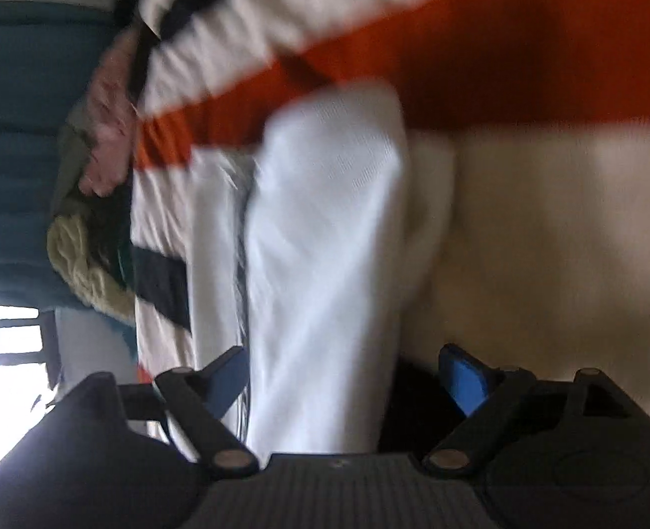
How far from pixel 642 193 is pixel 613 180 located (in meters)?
0.013

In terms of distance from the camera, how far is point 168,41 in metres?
0.448

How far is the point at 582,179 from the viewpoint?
0.116 metres

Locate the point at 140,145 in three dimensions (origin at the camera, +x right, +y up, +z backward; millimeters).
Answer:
(-288, 183, -509)

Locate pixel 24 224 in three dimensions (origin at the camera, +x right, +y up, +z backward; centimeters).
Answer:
(-125.9, 16.8, -117.4)

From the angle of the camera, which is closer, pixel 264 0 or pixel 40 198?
pixel 264 0

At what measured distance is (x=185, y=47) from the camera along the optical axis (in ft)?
1.327

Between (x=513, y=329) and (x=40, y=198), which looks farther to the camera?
(x=40, y=198)

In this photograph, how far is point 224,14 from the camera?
33.5cm

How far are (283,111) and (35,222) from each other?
151.9cm

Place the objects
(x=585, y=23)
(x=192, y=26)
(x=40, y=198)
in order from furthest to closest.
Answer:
1. (x=40, y=198)
2. (x=192, y=26)
3. (x=585, y=23)

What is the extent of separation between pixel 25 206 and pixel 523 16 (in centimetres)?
171.4

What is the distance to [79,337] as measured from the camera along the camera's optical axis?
4.593ft

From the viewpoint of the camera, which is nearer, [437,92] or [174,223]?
[437,92]

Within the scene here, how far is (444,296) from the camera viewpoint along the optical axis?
0.168 metres

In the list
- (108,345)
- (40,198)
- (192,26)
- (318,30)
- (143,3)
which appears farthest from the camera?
(108,345)

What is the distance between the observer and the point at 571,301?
12.3cm

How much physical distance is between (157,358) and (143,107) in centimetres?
39.3

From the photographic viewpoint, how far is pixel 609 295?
0.111 m

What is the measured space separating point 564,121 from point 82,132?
4.784ft

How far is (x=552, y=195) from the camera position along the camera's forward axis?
127mm

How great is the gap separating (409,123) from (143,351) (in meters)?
0.559

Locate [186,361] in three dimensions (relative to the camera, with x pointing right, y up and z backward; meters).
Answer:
(-0.174, -0.120, -0.433)
